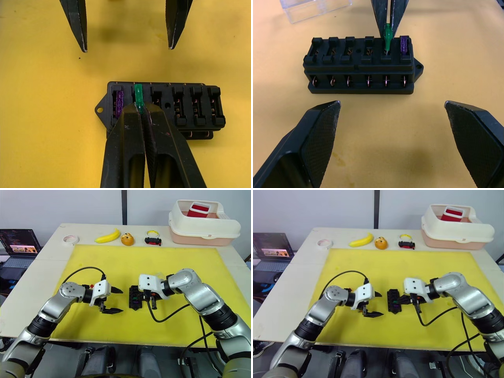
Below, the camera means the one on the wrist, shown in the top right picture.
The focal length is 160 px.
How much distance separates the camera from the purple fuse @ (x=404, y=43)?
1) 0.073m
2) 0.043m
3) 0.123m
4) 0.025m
3
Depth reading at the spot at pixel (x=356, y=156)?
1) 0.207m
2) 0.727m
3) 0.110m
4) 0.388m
3
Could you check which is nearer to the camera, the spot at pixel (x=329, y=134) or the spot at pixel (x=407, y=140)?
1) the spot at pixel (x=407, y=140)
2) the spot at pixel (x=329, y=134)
2
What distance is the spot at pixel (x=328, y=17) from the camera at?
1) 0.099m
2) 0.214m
2
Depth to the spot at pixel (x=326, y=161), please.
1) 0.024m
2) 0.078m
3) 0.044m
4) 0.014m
2
